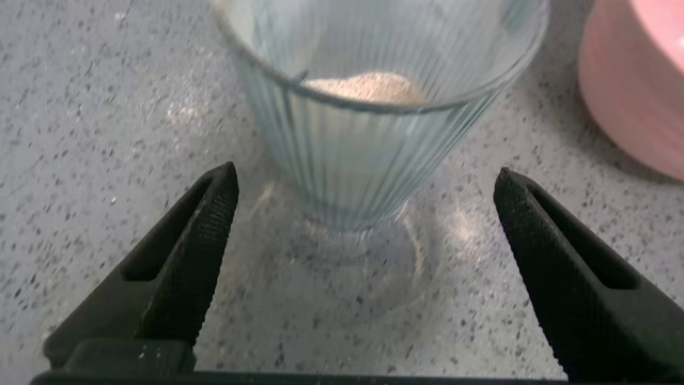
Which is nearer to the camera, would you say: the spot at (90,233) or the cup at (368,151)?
The cup at (368,151).
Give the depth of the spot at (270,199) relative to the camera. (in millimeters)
175 millimeters.
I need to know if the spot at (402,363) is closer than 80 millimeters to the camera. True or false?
False.
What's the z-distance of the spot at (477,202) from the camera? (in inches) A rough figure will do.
7 inches.
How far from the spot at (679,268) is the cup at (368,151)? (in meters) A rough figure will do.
0.19 meters.
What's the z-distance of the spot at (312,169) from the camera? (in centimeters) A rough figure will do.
11 centimeters.
